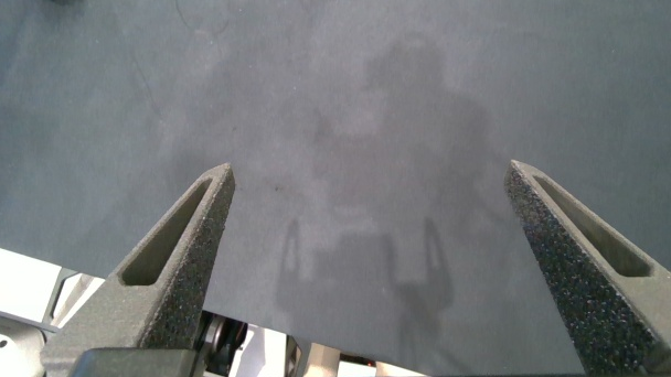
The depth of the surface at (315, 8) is 11.1 inches.
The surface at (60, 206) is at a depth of 11.1 inches.
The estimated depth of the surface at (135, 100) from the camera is 11.3 inches.
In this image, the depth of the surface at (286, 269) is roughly 10.4 inches.
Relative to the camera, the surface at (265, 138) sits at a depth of 10.8 inches.
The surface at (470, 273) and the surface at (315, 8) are 9.2 inches apart.
